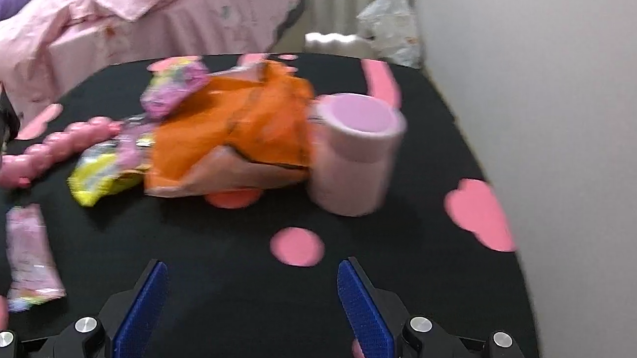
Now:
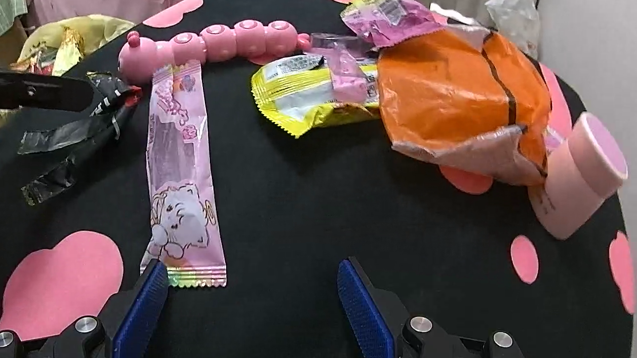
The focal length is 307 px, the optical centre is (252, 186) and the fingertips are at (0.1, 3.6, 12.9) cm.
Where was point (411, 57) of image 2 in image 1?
[187, 113]
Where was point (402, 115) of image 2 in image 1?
[160, 167]
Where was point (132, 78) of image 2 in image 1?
[4, 187]
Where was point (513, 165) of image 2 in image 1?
[245, 174]
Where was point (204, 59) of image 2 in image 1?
[50, 162]
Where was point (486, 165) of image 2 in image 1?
[226, 182]
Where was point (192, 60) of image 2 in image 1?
[42, 165]
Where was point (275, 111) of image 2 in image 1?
[82, 191]
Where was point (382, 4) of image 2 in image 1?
[173, 74]
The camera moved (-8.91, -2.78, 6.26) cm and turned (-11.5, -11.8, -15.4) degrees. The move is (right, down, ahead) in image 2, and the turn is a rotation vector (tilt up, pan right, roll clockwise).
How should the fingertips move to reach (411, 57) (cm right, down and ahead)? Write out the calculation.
Match in image 1: (187, 113)
Lens distortion: too large to triangulate
Depth by eye ≈ 17.4 cm
Right of the camera ≈ 10.8 cm
Down from the camera ≈ -8.8 cm
Offset = (right, down, depth) − fingertips = (10.8, -8.8, 17.4) − (0.1, 3.6, 12.9) = (10.7, -12.4, 4.5) cm
If I closed now, would that point be between the fingertips? no
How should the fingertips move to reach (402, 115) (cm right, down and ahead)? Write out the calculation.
Match in image 1: (160, 167)
Lens distortion: too large to triangulate
Depth by eye ≈ 14.5 cm
Right of the camera ≈ 7.9 cm
Down from the camera ≈ -3.8 cm
Offset = (right, down, depth) − fingertips = (7.9, -3.8, 14.5) − (0.1, 3.6, 12.9) = (7.8, -7.4, 1.6) cm
If I closed now, would that point be between the fingertips? no
